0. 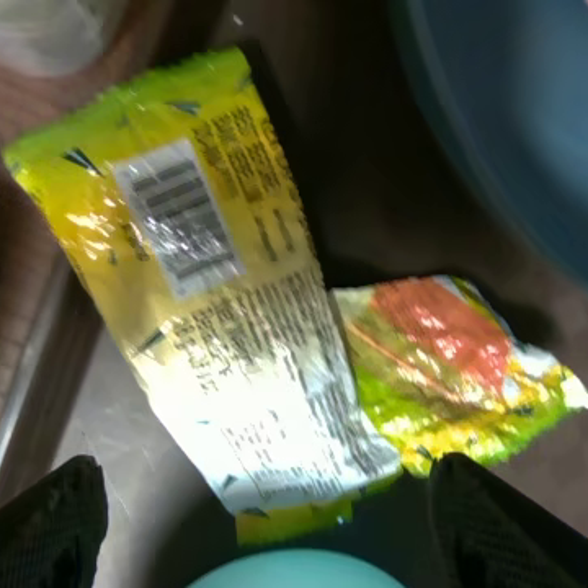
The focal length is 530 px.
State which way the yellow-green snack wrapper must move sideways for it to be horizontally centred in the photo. right
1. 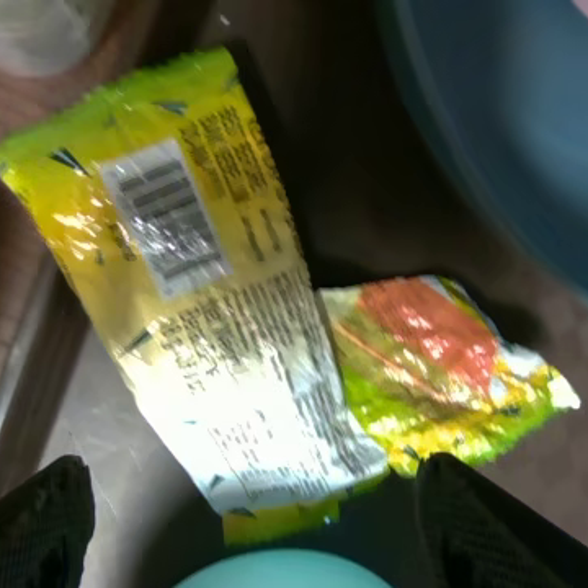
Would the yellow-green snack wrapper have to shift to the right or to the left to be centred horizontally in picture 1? right
